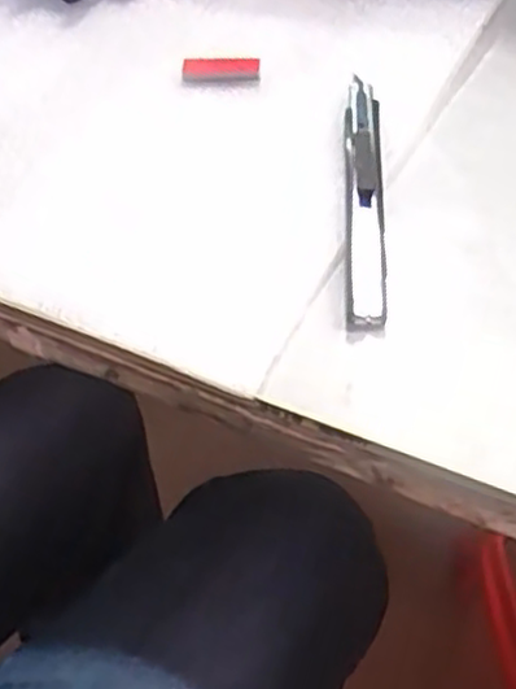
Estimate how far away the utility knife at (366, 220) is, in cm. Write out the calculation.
Opposite edges: (364, 81), (366, 331)
Actual size across the line of sight ~ 10.2 cm
Size in pixels = sqrt((366 - 364)**2 + (331 - 81)**2) = 250 px
Focal length ~ 880 px
Depth = focal length * actual size / size in pixels = 880 * 10.2 / 250 = 35.9 cm
